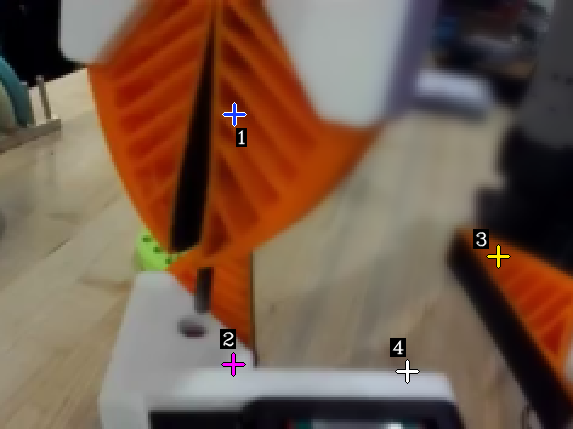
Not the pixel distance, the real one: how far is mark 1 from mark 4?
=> About 290 millimeters.
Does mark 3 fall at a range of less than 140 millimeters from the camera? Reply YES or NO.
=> NO.
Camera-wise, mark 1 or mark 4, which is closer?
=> Mark 1.
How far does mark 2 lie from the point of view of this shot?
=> About 120 millimeters.
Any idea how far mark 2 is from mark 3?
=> About 125 millimeters.
